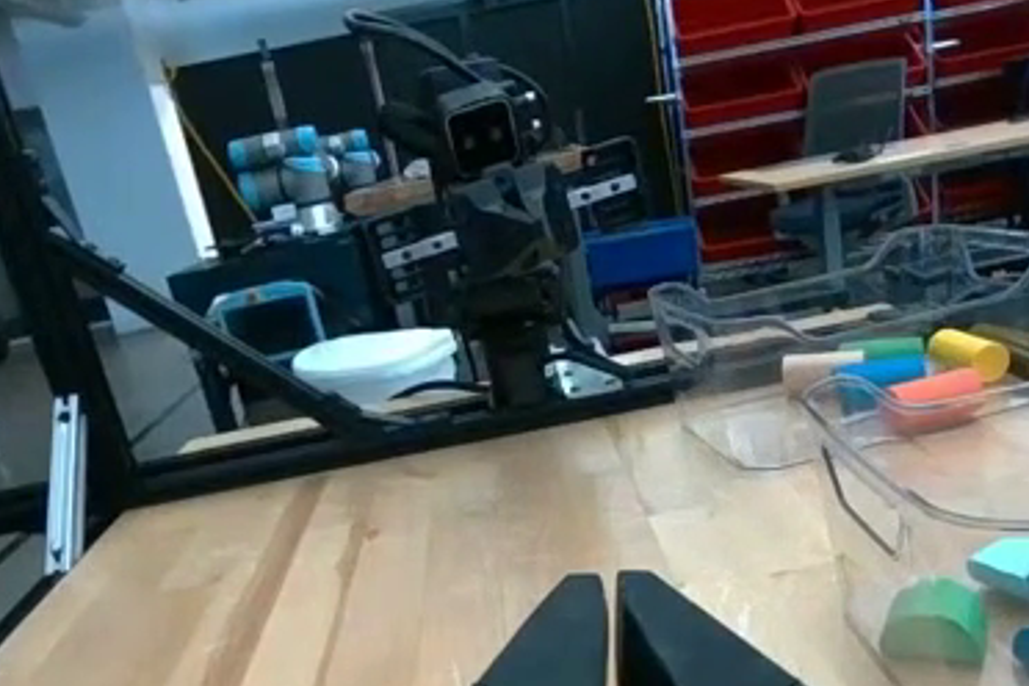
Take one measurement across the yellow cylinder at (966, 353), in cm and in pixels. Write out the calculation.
Physical size ≈ 5.9 cm
Endpoints: (929, 341), (1008, 367)
Size in pixels = √((1008 - 929)² + (367 - 341)²) = 83 px
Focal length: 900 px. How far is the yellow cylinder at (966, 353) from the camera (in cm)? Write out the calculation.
Depth = focal length · physical size / size in pixels = 900 · 5.9 / 83 = 64.0 cm
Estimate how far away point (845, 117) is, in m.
3.549
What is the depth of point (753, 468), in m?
0.602
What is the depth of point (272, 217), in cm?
262.4
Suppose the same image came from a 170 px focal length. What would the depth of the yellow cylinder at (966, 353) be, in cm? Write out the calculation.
Depth = focal length · physical size / size in pixels = 170 · 5.9 / 83 = 12.1 cm
